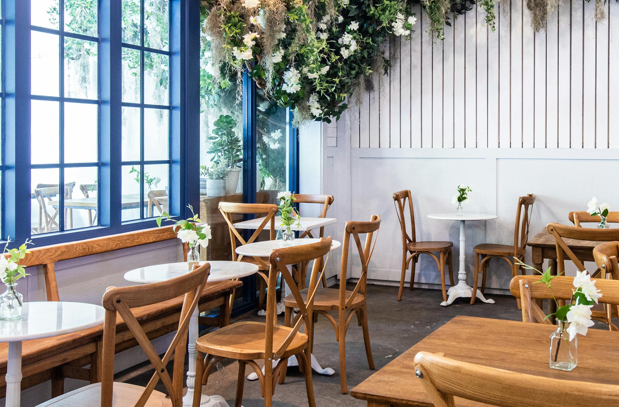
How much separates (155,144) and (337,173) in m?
2.47

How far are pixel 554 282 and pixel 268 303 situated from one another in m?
1.26

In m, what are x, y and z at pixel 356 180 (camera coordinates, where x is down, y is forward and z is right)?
(-0.25, 6.84, 0.52)

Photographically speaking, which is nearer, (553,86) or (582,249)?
(582,249)

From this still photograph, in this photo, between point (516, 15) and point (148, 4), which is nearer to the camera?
point (148, 4)

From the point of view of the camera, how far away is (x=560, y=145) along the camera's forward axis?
19.2ft

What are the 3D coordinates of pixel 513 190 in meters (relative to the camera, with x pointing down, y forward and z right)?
(-0.13, 6.08, 2.02)

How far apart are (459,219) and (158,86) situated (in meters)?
2.94

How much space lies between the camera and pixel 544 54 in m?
5.84

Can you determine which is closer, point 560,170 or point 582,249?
point 582,249

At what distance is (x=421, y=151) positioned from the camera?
649 centimetres

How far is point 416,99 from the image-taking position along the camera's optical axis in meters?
6.51

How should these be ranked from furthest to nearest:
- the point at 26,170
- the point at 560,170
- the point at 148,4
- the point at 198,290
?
the point at 560,170 → the point at 148,4 → the point at 26,170 → the point at 198,290

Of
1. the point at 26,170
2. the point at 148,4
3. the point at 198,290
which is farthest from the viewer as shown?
the point at 148,4

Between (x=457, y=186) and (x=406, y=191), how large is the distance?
543 millimetres

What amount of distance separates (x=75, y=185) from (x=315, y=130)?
9.26ft

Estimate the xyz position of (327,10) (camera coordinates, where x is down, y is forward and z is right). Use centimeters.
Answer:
(-170, 548, 16)

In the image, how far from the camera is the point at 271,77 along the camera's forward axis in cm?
542

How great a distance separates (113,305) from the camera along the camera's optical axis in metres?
2.10

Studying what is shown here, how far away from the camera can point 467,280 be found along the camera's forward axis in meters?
6.22

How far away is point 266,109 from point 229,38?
0.98 metres

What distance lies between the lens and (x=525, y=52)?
593cm

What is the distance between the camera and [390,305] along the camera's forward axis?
578cm
